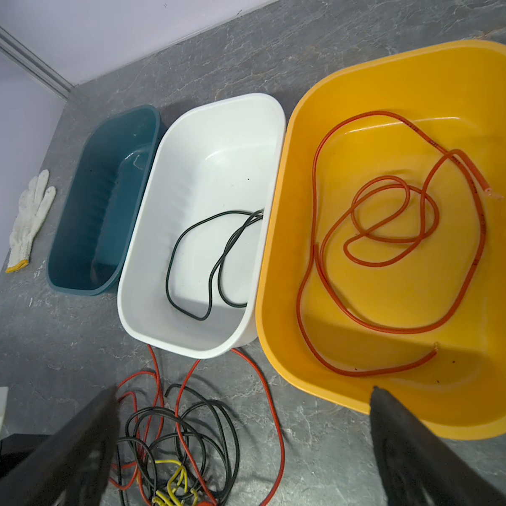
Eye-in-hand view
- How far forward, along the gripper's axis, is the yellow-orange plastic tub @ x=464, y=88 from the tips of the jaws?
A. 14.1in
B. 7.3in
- B
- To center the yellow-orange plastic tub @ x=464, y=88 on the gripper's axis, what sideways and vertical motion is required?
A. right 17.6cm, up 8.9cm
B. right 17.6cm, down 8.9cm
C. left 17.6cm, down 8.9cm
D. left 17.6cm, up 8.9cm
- A
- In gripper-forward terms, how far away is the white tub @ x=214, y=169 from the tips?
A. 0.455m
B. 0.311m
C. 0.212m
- B
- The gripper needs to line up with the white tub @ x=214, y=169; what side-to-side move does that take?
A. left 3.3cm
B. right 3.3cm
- A
